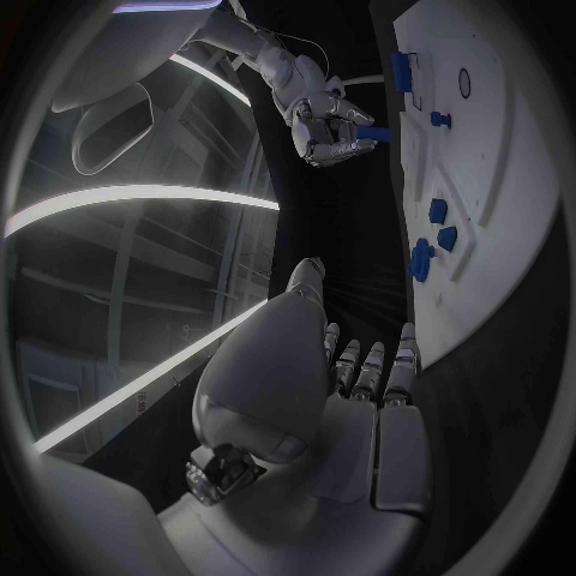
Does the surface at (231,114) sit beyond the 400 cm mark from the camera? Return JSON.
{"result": false}
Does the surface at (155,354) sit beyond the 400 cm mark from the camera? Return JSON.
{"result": false}
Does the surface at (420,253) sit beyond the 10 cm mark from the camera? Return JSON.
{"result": true}
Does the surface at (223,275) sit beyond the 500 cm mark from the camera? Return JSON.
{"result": false}
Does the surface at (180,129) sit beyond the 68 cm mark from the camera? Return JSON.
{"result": true}
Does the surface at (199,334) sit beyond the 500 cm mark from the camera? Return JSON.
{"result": false}
